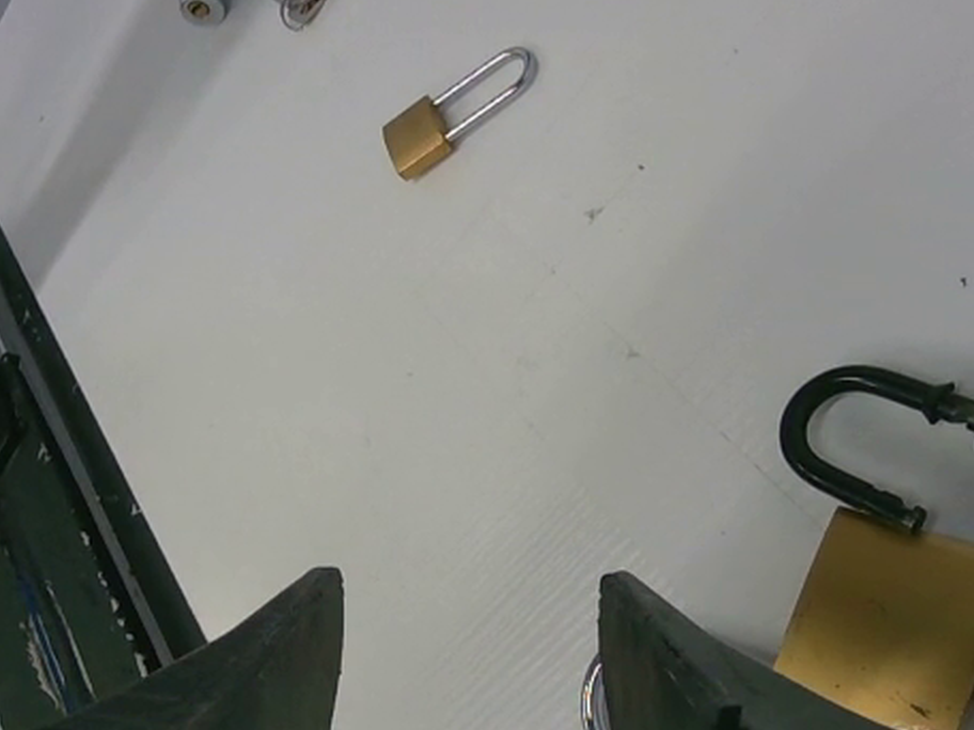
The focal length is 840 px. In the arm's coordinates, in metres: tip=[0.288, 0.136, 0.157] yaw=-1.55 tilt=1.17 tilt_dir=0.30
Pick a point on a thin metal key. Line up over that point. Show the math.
Thin metal key: pixel (302, 3)
Spot straight below the gripper: (723, 627)
Error right in the image ≈ -0.194 m
Error up in the image ≈ 0.326 m
Image right, in the arm's axes = (cos(yaw), sin(yaw)) = (cos(-1.55), sin(-1.55)) = (0.021, -1.000)
Image up, in the arm's axes = (-sin(yaw), cos(yaw)) = (1.000, 0.021)
Move = error right × image right + error up × image up = -0.194 × (0.021, -1.000) + 0.326 × (1.000, 0.021) = (0.322, 0.201) m
Target = tip + move = (0.288, 0.136) + (0.322, 0.201) = (0.610, 0.337) m
Distance to move = √(0.322² + 0.201²) = 0.380 m
Lined up to begin with (within 0.02 m)? 0.380 ≥ 0.02, so no
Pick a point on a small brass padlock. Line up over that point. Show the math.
Small brass padlock: pixel (419, 137)
Spot straight below the gripper: (723, 627)
Error right in the image ≈ -0.115 m
Error up in the image ≈ 0.214 m
Image right, in the arm's axes = (cos(yaw), sin(yaw)) = (cos(-1.55), sin(-1.55)) = (0.021, -1.000)
Image up, in the arm's axes = (-sin(yaw), cos(yaw)) = (1.000, 0.021)
Move = error right × image right + error up × image up = -0.115 × (0.021, -1.000) + 0.214 × (1.000, 0.021) = (0.212, 0.119) m
Target = tip + move = (0.288, 0.136) + (0.212, 0.119) = (0.500, 0.255) m
Distance to move = √(0.212² + 0.119²) = 0.243 m
Lined up to begin with (within 0.02 m)? 0.243 ≥ 0.02, so no
